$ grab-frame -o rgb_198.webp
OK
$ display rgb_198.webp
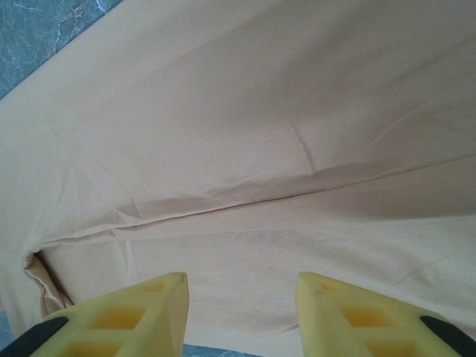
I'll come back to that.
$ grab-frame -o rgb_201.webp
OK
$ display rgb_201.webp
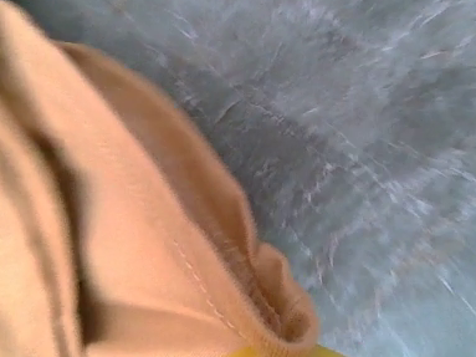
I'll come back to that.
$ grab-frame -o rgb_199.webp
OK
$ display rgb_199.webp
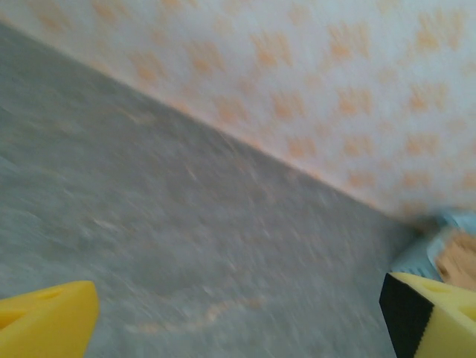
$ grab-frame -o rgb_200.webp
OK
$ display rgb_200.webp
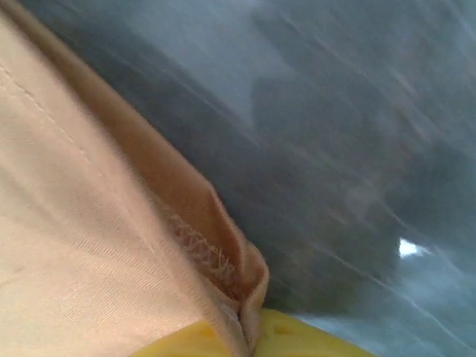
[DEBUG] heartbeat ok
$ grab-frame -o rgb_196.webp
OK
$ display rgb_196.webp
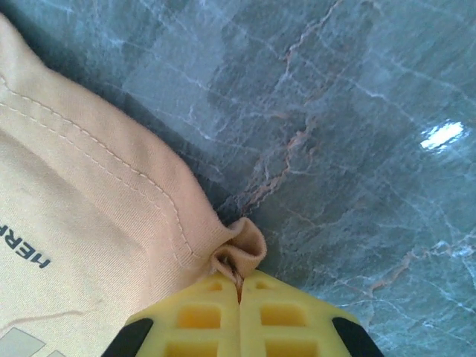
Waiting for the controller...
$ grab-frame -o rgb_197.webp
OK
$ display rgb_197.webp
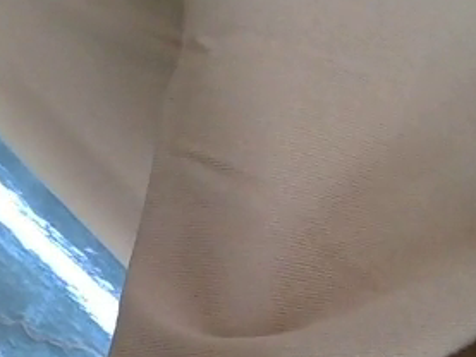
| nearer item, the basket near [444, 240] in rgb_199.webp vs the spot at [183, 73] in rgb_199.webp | the spot at [183, 73] in rgb_199.webp |
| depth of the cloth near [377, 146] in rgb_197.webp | 15 cm |
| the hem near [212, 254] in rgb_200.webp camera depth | 9 cm |
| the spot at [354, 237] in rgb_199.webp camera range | 54 cm |
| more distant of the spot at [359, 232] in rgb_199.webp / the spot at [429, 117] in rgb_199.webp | the spot at [359, 232] in rgb_199.webp |
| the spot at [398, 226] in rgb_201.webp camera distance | 13 cm |
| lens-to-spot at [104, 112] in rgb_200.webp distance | 8 cm |
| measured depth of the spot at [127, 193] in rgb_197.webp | 16 cm |
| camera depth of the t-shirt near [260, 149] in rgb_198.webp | 14 cm |
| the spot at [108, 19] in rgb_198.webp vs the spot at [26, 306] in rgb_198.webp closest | the spot at [108, 19] in rgb_198.webp |
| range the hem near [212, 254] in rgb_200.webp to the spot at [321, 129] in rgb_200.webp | 4 cm |
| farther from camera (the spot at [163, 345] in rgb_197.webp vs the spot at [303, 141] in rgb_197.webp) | the spot at [303, 141] in rgb_197.webp |
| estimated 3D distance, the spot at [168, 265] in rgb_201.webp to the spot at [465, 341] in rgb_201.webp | 8 cm |
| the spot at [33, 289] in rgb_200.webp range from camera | 11 cm |
